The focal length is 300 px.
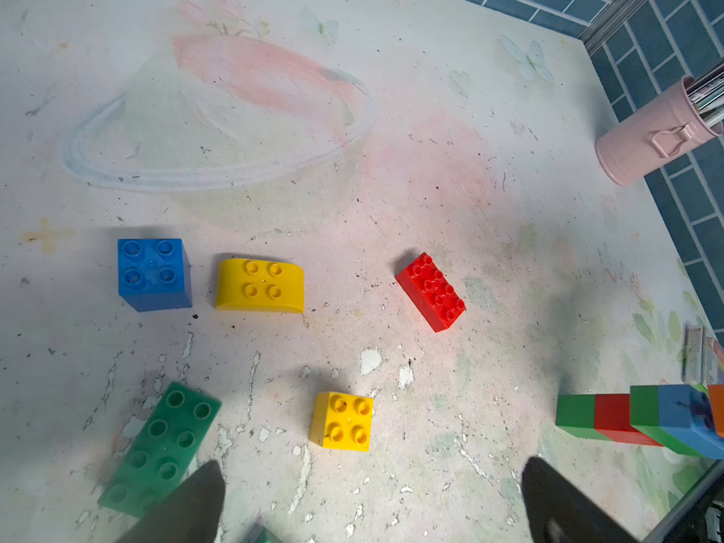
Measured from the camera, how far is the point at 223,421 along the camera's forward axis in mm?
203

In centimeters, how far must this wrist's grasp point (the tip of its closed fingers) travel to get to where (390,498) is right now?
17.0

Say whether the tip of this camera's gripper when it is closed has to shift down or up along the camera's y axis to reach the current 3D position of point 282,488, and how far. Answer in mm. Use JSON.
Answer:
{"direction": "down", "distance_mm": 82}

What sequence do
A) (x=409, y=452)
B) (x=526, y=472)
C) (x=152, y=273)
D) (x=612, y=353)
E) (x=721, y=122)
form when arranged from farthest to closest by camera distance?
(x=721, y=122) → (x=612, y=353) → (x=409, y=452) → (x=152, y=273) → (x=526, y=472)

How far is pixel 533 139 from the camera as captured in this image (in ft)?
1.487

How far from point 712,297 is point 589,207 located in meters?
0.347

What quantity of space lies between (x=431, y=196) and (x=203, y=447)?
0.963 feet

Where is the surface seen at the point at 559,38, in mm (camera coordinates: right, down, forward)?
(383, -419, 601)

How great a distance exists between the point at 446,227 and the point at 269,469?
10.36 inches

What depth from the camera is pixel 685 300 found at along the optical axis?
0.480m

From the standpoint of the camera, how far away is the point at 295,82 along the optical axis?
32.2 cm

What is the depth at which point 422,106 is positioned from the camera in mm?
383

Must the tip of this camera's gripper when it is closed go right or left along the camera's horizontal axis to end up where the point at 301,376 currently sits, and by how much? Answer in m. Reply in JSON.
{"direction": "left", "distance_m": 0.049}

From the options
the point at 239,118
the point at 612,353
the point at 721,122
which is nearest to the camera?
the point at 239,118

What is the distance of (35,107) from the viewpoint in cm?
23.0

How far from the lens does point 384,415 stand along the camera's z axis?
0.241 metres

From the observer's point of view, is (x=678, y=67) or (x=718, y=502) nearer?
(x=718, y=502)

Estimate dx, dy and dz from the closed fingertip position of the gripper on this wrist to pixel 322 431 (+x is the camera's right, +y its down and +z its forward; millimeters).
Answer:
(-29, 41, 100)

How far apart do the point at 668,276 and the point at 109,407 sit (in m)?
0.723

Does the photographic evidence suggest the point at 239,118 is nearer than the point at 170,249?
No

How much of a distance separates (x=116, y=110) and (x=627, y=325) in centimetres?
60.0

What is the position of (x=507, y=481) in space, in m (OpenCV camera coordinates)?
(0.133, 0.179, 0.262)

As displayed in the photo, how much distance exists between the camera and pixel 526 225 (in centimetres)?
38.3

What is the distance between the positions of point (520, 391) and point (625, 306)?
0.244m

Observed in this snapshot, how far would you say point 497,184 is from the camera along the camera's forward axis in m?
0.387

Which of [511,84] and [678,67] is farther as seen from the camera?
[678,67]

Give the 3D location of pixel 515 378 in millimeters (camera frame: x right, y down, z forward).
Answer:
(157, 103, 300)
